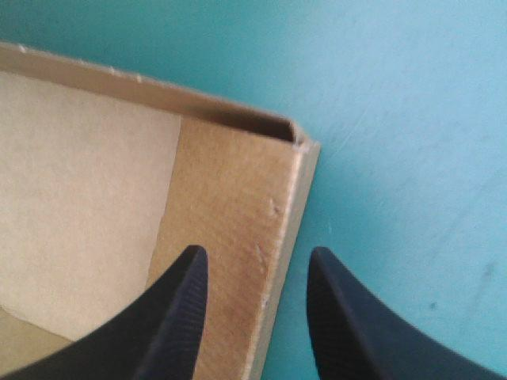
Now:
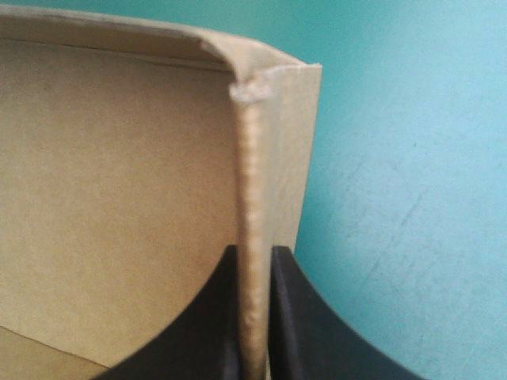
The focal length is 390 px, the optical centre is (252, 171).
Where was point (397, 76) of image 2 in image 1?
out of view
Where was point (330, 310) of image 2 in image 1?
on the gripper
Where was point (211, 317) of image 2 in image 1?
on the gripper
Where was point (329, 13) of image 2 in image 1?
out of view
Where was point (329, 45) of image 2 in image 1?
out of view
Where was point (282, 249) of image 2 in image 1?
on the gripper
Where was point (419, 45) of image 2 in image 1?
out of view
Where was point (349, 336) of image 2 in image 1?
on the gripper
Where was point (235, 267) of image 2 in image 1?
on the gripper
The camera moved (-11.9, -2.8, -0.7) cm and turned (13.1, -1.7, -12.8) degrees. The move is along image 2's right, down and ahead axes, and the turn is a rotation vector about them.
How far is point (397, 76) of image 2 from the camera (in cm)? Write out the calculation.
In image 1: out of view, so can't triangulate
Depth by eye ≈ 30.9 cm
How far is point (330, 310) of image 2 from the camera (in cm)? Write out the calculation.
In image 1: it moves with the camera, so can't triangulate
Depth by eye ≈ 8.5 cm
